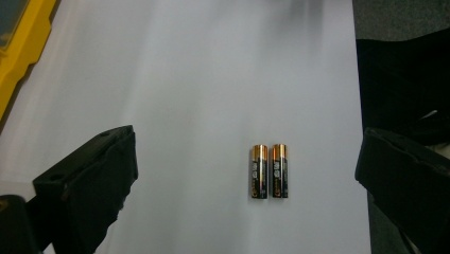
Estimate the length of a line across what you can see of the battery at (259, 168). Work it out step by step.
True size ≈ 4.8 cm
Edge pixels: (258, 198), (260, 145)
Apparent size = √((260 − 258)² + (198 − 145)²) = 53 px
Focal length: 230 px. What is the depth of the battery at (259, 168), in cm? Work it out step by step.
Distance from the camera = focal length × true size / apparent size = 230 × 4.8 / 53 = 20.8 cm
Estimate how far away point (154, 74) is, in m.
0.260
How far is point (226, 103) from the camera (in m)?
0.246
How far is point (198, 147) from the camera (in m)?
0.232
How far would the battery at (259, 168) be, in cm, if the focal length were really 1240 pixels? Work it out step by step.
Distance from the camera = focal length × true size / apparent size = 1240 × 4.8 / 53 = 112.3 cm
